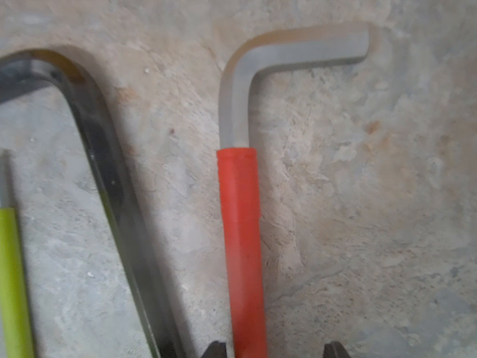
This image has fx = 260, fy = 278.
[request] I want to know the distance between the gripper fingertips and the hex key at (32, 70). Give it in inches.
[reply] 5 inches.
